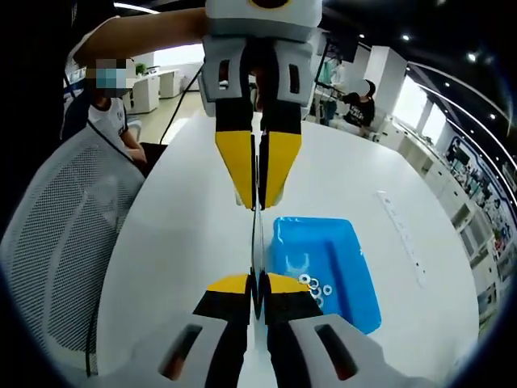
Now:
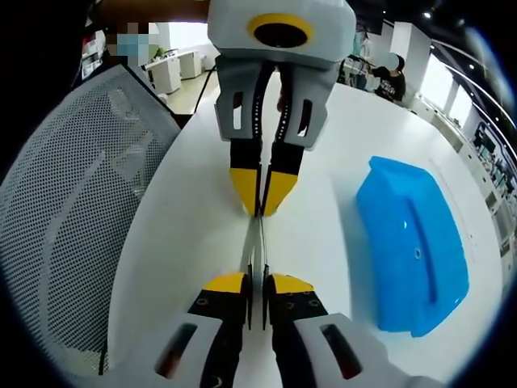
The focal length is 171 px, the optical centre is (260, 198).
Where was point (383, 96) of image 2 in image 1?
[351, 122]
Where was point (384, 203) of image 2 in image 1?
[283, 255]
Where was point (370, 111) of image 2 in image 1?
[319, 151]
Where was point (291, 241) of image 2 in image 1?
[212, 277]
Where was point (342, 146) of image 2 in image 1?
hidden
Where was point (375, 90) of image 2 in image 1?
[344, 117]
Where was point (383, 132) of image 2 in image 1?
[325, 173]
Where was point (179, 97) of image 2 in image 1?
[156, 117]
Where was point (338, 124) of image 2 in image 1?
hidden
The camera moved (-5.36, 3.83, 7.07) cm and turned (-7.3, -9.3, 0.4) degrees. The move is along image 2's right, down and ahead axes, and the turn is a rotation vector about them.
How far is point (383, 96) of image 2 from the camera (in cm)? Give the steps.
In image 1: (351, 122)
Lens distortion: too large to triangulate
Depth by eye ≈ 135.9 cm
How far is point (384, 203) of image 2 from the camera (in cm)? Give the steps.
In image 1: (283, 255)
Lens distortion: too large to triangulate
Depth by eye ≈ 12.6 cm
